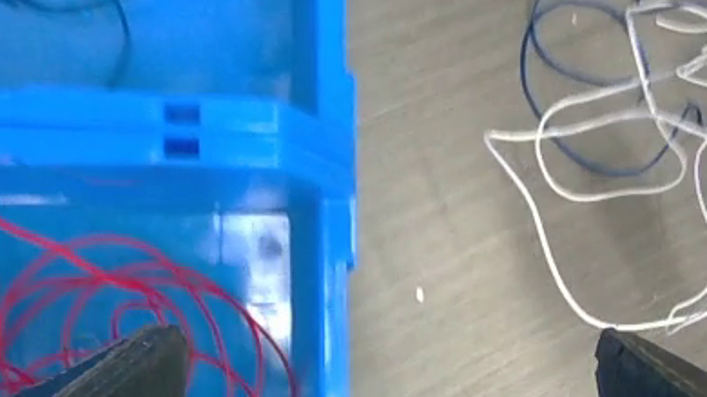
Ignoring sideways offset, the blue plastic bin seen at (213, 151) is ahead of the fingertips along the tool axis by 8.8 cm.
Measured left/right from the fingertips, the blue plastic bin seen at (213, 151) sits 5.7 cm left.
